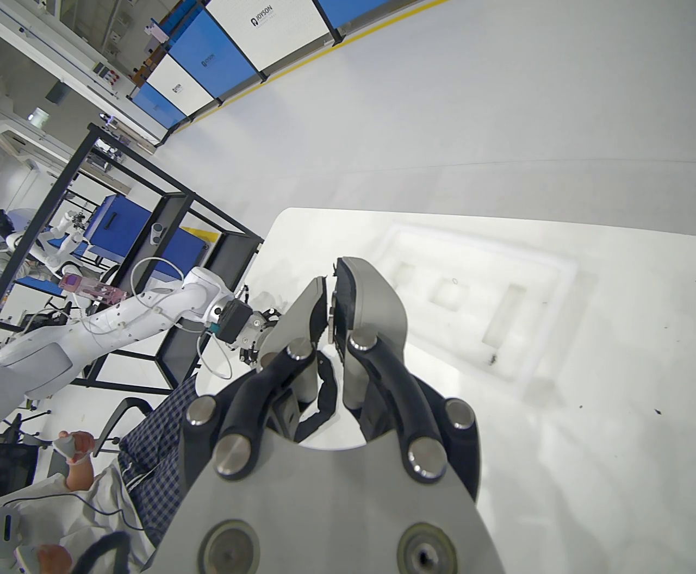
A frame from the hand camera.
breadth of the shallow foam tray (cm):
21
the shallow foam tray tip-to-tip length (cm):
32
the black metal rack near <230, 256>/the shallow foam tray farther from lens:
black metal rack
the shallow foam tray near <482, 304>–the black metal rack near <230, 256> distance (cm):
117
